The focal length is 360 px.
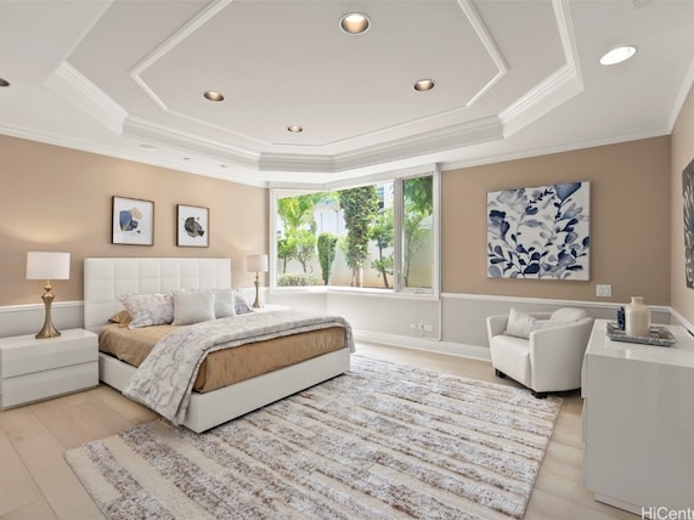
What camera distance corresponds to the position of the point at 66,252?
382 centimetres

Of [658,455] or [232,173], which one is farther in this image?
[232,173]

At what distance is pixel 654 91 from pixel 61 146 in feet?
17.6

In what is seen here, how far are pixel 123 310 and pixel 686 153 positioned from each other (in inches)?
211

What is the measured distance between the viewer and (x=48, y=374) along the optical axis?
10.6 ft

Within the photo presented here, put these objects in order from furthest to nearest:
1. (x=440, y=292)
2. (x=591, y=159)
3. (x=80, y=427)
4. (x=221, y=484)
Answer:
(x=440, y=292), (x=591, y=159), (x=80, y=427), (x=221, y=484)

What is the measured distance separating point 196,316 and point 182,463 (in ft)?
6.15

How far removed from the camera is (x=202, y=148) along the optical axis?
14.3 feet

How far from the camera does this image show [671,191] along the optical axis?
10.7 feet

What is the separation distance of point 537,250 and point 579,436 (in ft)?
6.74

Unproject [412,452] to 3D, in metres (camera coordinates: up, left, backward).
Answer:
(-1.28, -0.44, -2.36)

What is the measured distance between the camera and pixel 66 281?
3818 millimetres

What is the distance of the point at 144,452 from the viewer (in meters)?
2.37

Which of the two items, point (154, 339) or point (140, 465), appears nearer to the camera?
point (140, 465)

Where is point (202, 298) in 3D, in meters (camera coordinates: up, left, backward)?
(-0.43, 1.62, -4.03)

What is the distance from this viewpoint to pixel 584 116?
308cm

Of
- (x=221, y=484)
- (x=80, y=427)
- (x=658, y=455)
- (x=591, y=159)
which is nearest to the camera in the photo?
(x=658, y=455)

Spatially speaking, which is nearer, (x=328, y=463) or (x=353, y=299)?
(x=328, y=463)

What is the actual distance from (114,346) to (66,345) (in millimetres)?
381

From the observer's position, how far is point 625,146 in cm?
353

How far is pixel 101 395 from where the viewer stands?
3.37 meters

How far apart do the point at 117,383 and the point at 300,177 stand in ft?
11.7

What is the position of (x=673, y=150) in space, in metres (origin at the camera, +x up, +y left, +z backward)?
(0.98, -2.91, -3.12)
